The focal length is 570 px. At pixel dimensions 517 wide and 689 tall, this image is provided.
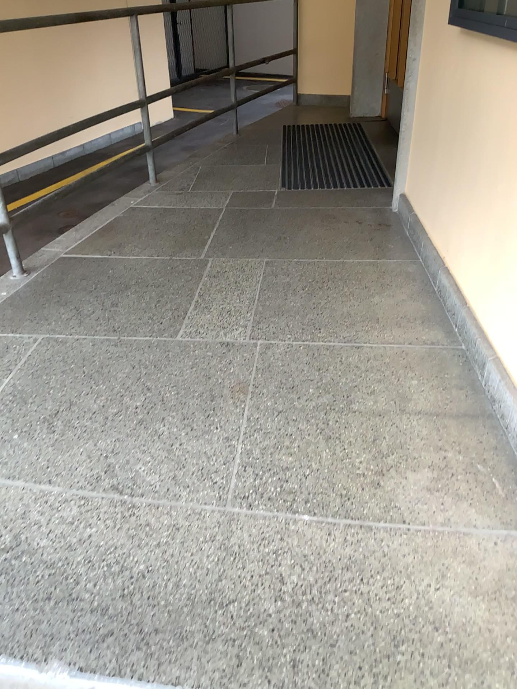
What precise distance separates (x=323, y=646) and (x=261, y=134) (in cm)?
417

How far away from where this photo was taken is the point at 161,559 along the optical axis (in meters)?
1.21

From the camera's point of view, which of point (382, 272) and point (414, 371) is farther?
point (382, 272)

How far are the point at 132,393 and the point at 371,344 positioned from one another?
79cm

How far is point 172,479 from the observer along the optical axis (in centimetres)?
140

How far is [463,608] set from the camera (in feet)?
3.59

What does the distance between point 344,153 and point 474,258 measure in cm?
242

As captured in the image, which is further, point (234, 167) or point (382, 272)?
point (234, 167)

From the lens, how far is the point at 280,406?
5.35ft

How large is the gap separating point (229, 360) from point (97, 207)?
1663 millimetres

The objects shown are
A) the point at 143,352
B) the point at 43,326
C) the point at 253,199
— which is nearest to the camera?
the point at 143,352

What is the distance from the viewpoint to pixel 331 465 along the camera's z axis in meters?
1.43

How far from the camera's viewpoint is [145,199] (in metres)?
3.29

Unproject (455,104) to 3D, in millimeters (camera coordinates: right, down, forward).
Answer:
(698, -820, 2023)

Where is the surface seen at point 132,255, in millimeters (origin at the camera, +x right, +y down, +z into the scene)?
(-570, -369, 2602)

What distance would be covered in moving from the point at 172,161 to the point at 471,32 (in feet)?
8.23

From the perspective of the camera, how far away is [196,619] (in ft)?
3.58

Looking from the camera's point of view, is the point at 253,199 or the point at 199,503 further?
the point at 253,199

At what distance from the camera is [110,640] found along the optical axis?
3.48ft

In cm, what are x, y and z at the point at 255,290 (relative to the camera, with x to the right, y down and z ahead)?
(-1, -18, 226)

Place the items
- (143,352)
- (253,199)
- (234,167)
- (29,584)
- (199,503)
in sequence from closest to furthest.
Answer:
1. (29,584)
2. (199,503)
3. (143,352)
4. (253,199)
5. (234,167)

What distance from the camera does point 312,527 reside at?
126 centimetres

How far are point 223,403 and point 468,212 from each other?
1.03 m
